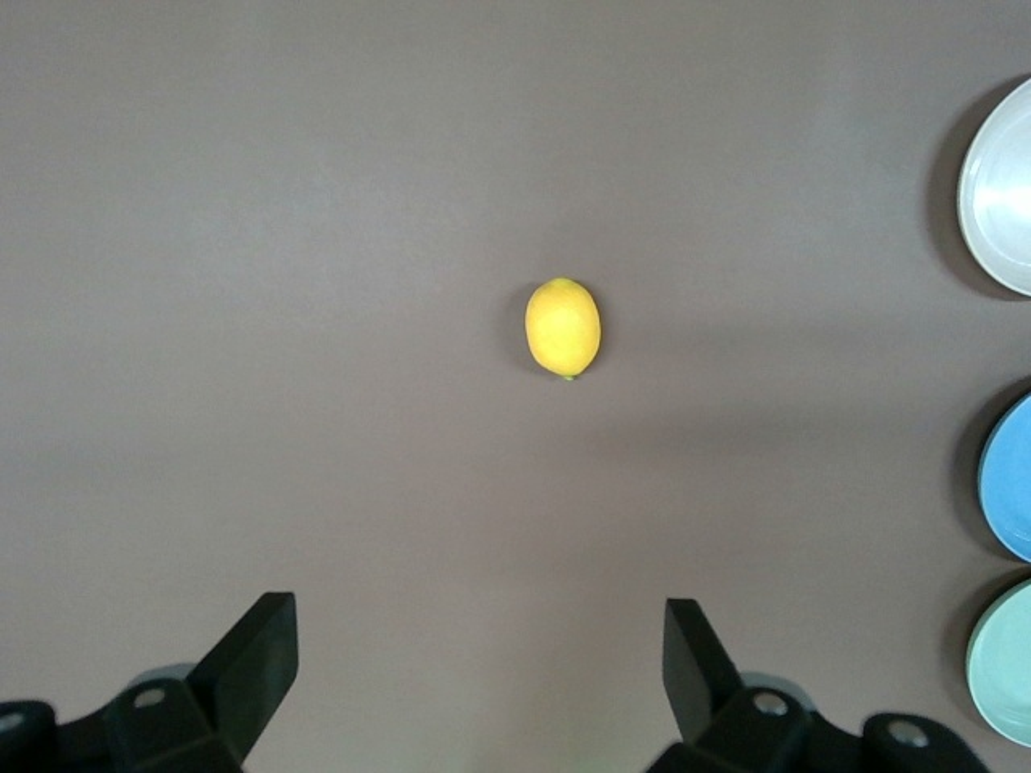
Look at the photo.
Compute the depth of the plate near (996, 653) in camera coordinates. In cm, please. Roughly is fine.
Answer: It's about 63 centimetres away.
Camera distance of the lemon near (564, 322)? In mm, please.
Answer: 527 millimetres.
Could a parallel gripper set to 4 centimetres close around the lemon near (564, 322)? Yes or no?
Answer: No
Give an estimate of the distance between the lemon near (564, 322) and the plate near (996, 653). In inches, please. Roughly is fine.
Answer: 22 inches
